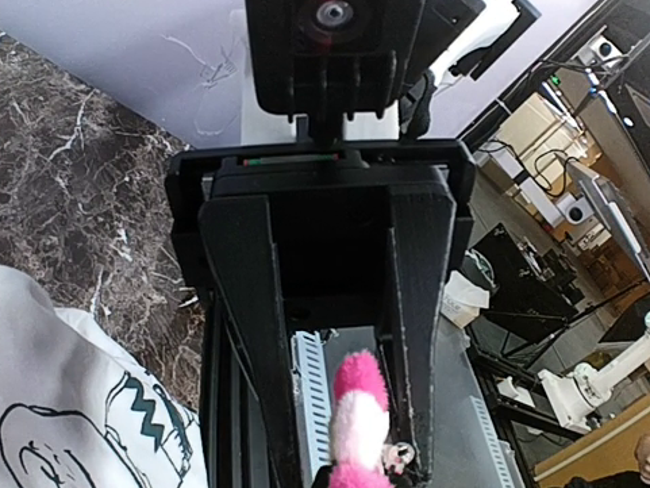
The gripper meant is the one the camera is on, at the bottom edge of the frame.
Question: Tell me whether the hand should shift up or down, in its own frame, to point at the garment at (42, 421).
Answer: down

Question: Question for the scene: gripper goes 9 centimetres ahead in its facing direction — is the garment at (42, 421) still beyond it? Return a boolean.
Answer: false

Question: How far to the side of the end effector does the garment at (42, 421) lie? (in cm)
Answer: left: 12.9

